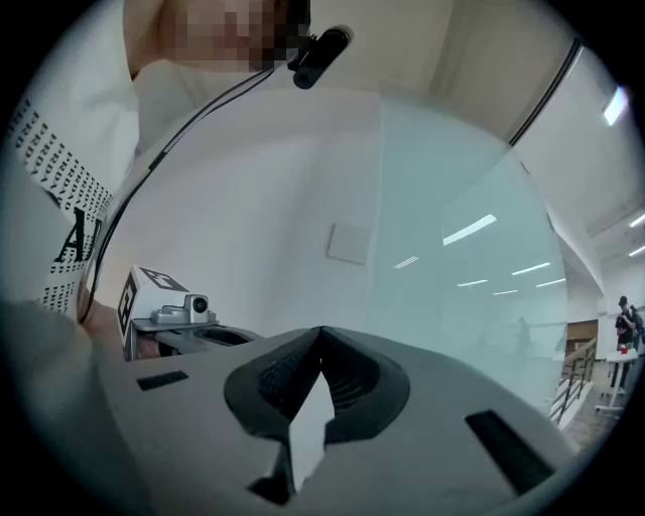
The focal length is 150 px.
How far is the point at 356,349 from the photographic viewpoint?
0.232 ft

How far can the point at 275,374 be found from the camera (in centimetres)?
6.0

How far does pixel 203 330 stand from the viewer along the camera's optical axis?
0.112 meters

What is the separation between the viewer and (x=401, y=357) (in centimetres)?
6.1

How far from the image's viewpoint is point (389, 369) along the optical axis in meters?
0.052

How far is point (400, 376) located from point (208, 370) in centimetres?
8.0

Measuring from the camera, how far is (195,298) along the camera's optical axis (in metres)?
0.130

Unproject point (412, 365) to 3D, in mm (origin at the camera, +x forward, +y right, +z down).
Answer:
(54, 40, 49)

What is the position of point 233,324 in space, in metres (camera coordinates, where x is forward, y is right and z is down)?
(0.344, -0.234, 0.179)

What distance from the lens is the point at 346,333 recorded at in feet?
0.291

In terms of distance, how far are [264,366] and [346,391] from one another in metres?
0.056

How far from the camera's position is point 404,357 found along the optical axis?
0.061 meters

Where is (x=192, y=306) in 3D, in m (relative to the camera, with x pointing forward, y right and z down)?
(0.124, -0.134, 0.053)

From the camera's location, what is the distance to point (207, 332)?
0.369 ft
